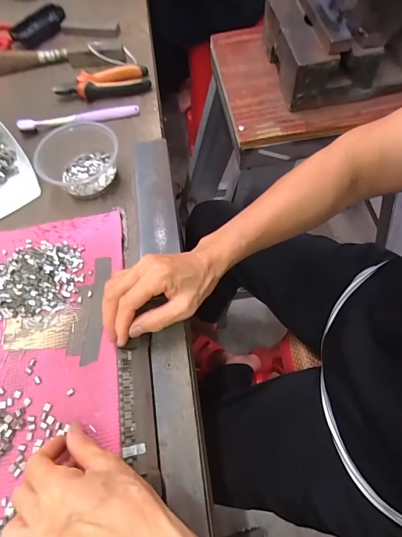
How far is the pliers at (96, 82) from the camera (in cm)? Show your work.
Edges: (52, 91), (148, 77)
Real span parallel to the image plane ≈ 15.8 cm
Apparent span = sqrt((148 - 52)^2 + (91 - 77)^2) = 97 px
Focal length ≈ 330 px
Depth = focal length * real span / apparent span = 330 * 15.8 / 97 = 53.8 cm
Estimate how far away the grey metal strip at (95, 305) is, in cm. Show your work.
Edges: (105, 257), (88, 364)
Real span parallel to the image plane ≈ 12.1 cm
Apparent span = sqrt((105 - 88)^2 + (364 - 257)^2) = 108 px
Depth = focal length * real span / apparent span = 330 * 12.1 / 108 = 37.0 cm
